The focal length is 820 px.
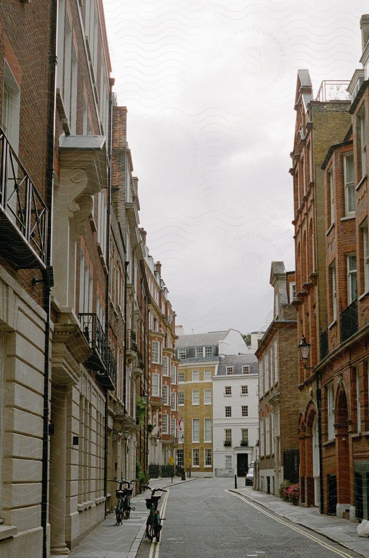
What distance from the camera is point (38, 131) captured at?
45.7ft

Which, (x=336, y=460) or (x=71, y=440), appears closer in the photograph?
(x=71, y=440)

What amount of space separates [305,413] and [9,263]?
27.2m

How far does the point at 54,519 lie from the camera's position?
1689 cm

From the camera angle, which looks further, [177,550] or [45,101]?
[177,550]

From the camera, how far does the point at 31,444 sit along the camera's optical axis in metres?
12.6

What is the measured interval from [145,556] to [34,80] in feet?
31.7

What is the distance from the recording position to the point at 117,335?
35370 millimetres

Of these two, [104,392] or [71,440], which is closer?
[71,440]

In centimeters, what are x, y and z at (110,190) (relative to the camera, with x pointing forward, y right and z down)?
(2950, -265, -314)

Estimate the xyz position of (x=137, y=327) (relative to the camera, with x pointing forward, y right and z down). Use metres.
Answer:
(52.62, -3.04, 3.14)

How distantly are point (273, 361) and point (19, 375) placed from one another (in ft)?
122

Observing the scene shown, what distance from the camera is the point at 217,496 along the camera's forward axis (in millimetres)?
43793

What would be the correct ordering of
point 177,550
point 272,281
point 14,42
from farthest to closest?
point 272,281 → point 177,550 → point 14,42

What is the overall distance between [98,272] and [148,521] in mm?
8936

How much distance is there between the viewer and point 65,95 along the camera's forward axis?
17460 millimetres

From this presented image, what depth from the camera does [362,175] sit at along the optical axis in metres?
25.1

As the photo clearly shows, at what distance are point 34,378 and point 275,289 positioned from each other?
36.3 meters

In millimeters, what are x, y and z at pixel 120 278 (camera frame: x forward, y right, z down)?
(37823, -2949, -22)

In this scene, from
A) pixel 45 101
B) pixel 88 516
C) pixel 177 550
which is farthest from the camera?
pixel 88 516

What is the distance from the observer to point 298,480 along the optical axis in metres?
38.9

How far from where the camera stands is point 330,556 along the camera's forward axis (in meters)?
16.4

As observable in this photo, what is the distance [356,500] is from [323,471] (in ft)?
18.2
